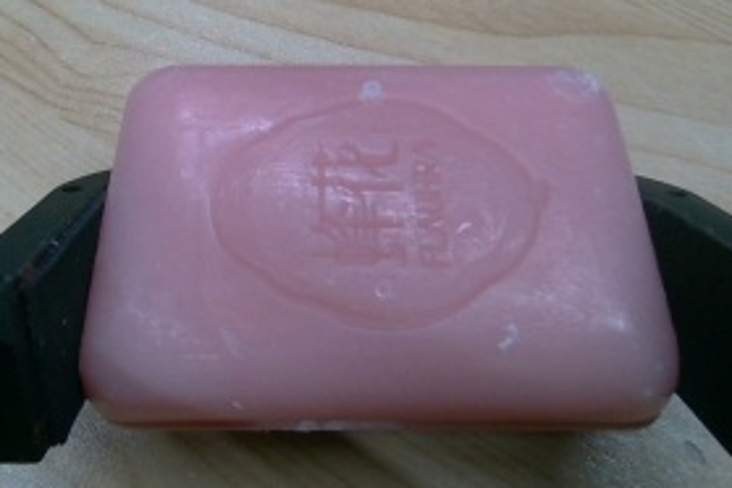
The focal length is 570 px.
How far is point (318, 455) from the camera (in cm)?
9.0
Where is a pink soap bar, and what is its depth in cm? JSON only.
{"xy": [376, 266], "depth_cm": 6.7}
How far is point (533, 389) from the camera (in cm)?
6.4
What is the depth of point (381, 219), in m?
0.070
